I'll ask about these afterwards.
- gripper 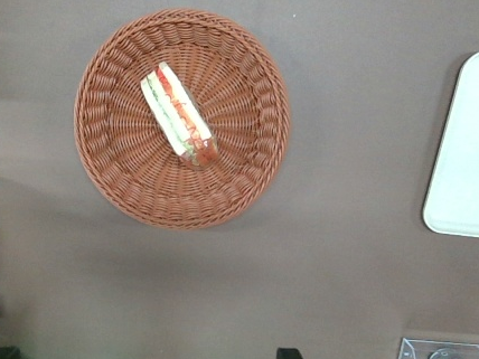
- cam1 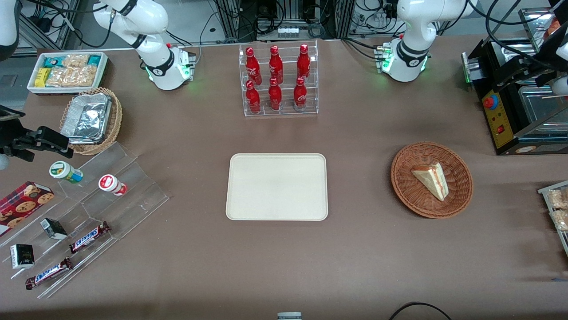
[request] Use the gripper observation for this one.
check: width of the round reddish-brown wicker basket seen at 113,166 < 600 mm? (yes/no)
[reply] yes
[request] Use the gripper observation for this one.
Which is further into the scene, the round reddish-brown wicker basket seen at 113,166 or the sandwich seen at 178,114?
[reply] The round reddish-brown wicker basket is more distant.
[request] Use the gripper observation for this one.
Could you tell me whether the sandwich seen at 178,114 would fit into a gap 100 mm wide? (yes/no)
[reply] yes
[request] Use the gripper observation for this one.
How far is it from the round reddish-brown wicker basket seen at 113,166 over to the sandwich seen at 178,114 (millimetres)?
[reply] Best guess: 151 mm.
